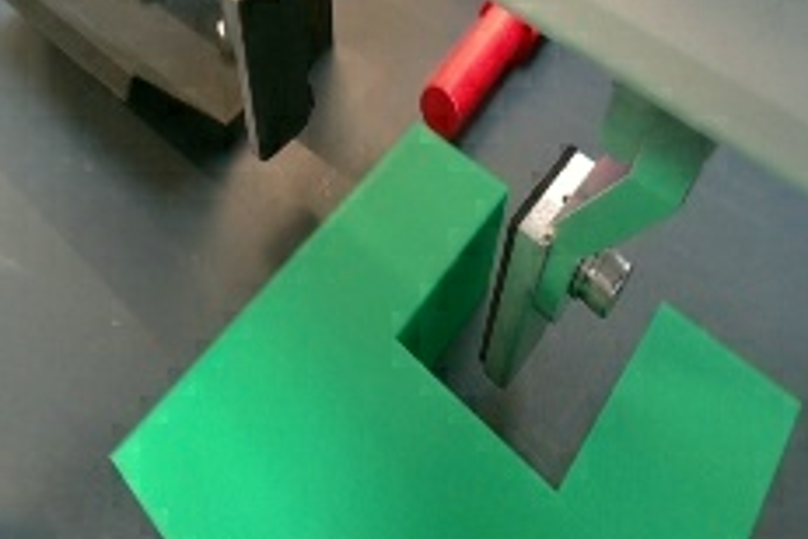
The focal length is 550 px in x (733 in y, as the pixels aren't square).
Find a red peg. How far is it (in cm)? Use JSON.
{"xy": [498, 43], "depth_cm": 18.5}
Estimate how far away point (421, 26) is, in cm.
21.7
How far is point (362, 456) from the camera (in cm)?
10.8
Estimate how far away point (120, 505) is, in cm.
13.7
